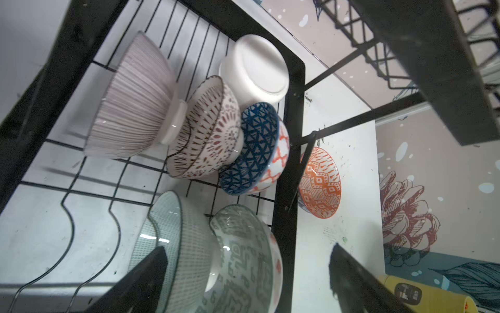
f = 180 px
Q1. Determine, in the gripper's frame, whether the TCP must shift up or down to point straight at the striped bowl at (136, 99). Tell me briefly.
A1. Move the gripper up.

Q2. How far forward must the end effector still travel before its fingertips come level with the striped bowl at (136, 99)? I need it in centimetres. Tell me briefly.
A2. Around 7.1 cm forward.

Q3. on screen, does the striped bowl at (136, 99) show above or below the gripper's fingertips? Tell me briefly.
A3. The striped bowl at (136, 99) appears above the gripper's fingertips in the photo.

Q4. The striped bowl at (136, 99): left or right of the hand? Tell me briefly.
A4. For the striped bowl at (136, 99), it's left.

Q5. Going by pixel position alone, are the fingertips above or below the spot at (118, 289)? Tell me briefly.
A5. The fingertips appear above the spot at (118, 289) in the image.

